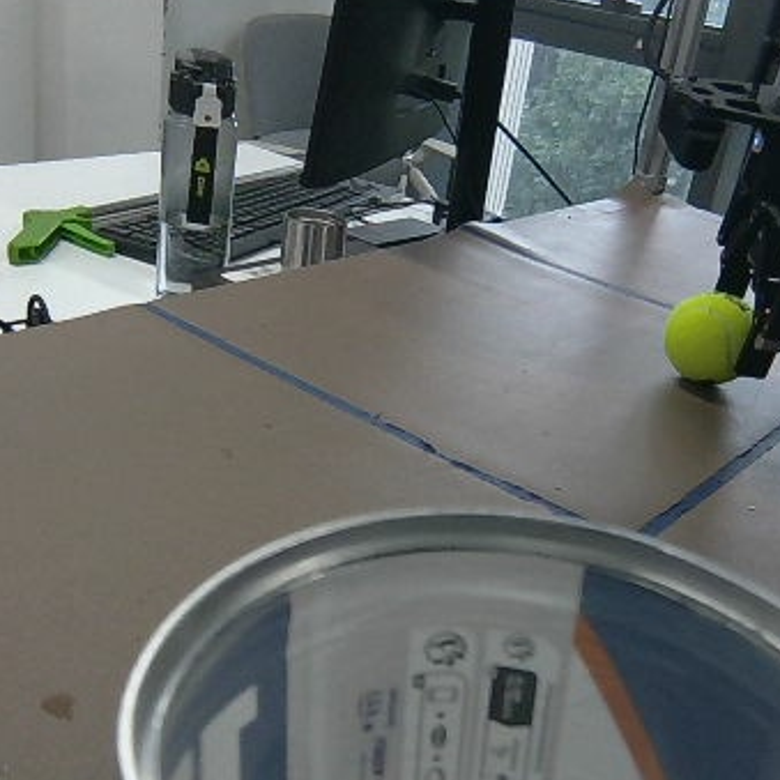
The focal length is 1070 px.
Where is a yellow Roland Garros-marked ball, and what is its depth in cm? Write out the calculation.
Pixel: (705, 332)
Edges: (708, 293), (708, 383)
Size in pixels = 383 − 293 = 90 px
True size ≈ 6.3 cm
Depth = focal length × true size / size in pixels = 1070 × 6.3 / 90 = 74.9 cm
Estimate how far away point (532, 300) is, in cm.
89.9
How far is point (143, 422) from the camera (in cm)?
60.7
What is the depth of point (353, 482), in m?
0.58
